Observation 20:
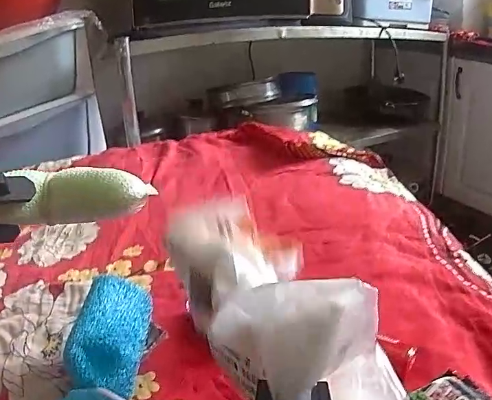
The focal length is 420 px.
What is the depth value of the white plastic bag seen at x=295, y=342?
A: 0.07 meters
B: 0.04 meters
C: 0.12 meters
C
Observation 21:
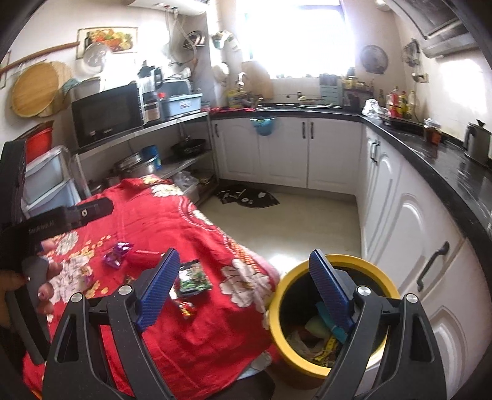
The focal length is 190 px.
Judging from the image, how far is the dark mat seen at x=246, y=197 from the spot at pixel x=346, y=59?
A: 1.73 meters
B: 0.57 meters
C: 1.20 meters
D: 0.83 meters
A
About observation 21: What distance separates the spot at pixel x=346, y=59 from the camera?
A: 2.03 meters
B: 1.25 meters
B
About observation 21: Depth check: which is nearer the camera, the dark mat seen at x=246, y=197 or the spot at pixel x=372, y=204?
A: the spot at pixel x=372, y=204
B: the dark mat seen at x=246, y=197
A
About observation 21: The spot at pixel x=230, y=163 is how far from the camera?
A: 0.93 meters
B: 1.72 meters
B
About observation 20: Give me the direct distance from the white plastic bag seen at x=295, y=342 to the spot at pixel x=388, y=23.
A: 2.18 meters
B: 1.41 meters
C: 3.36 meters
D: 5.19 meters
B
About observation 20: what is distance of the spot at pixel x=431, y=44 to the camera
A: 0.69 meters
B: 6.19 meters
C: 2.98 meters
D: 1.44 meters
D
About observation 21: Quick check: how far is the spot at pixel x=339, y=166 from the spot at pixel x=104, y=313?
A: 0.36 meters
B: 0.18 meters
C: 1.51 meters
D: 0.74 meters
C
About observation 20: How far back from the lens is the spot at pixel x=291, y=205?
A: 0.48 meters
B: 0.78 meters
A
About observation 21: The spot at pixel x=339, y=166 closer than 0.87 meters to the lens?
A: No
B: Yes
A
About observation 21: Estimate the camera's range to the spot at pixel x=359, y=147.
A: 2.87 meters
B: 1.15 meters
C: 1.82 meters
B
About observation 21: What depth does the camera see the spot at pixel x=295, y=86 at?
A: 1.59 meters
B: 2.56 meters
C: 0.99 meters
A
